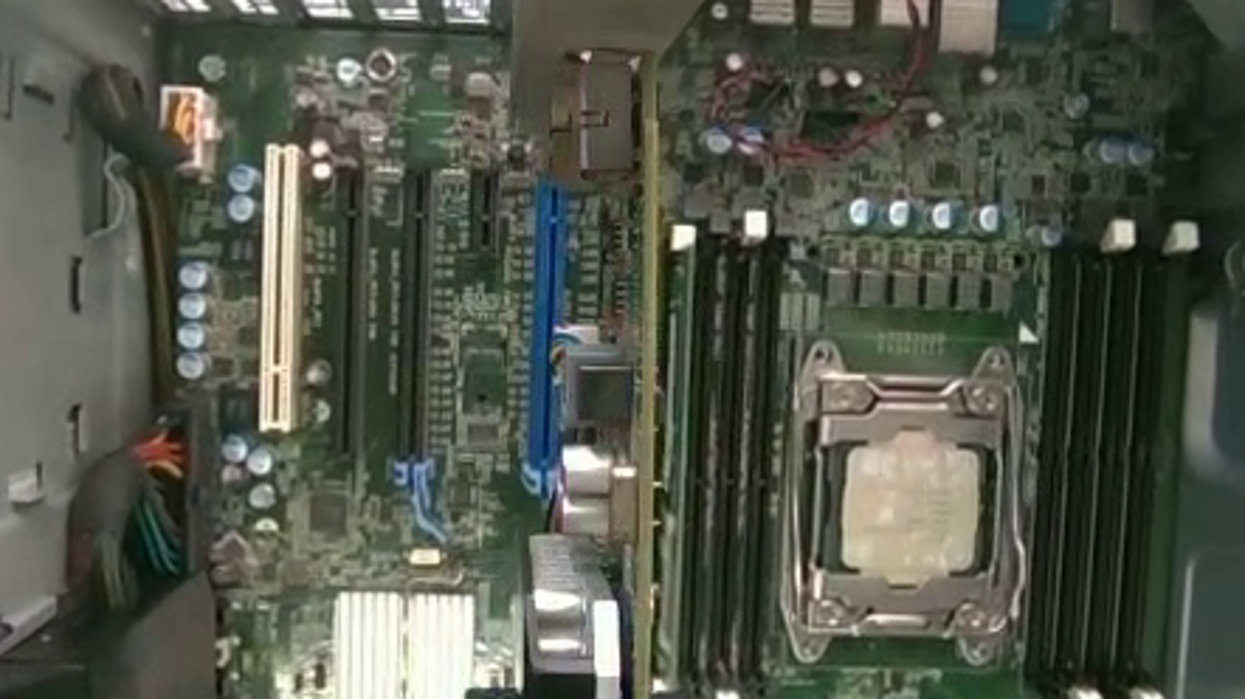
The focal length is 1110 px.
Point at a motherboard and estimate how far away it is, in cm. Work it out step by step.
Location: (919, 286)
Edge pixels: (182, 377), (1175, 434)
Size in the image = √((1175 - 182)² + (434 - 377)²) = 995 px
Real size ≈ 31.5 cm
Distance = focal length × real size / size in the image = 1110 × 31.5 / 995 = 35.1 cm
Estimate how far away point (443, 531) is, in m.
0.35
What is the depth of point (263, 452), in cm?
34.0
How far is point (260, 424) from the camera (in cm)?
33.3
